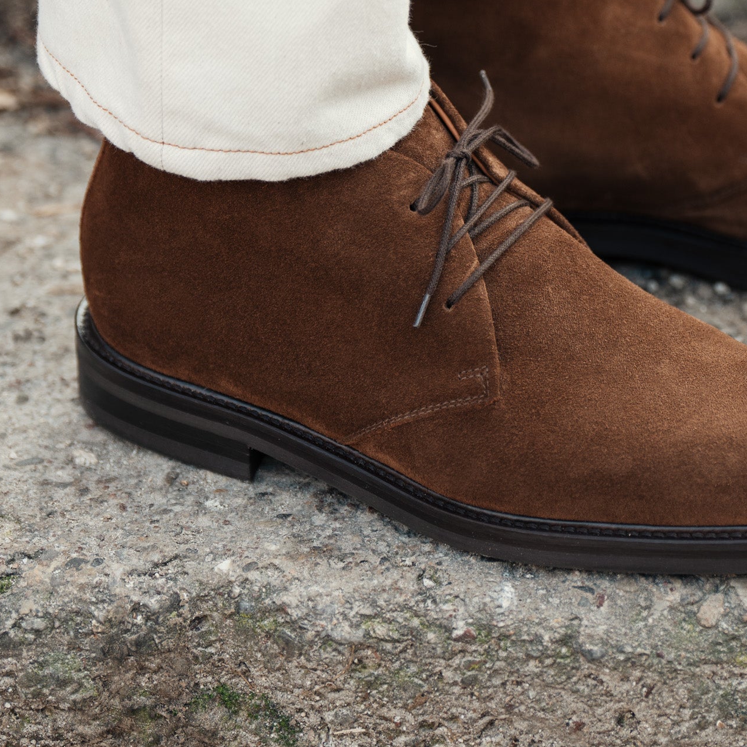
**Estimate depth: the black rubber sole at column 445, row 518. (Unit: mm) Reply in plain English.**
Measured from the camera, the black rubber sole at column 445, row 518 is 615 millimeters away.

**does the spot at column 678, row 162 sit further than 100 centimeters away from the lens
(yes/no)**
no

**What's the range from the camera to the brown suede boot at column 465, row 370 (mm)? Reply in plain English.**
Looking through the camera, the brown suede boot at column 465, row 370 is about 596 millimeters away.

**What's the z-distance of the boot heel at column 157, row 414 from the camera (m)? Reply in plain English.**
In camera coordinates, the boot heel at column 157, row 414 has a depth of 0.640 meters.

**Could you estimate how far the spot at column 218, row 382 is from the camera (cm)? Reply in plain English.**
The spot at column 218, row 382 is at a depth of 62.0 centimeters.

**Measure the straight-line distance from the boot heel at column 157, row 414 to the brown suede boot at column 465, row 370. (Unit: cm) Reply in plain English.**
The distance from the boot heel at column 157, row 414 to the brown suede boot at column 465, row 370 is 11.8 centimeters.

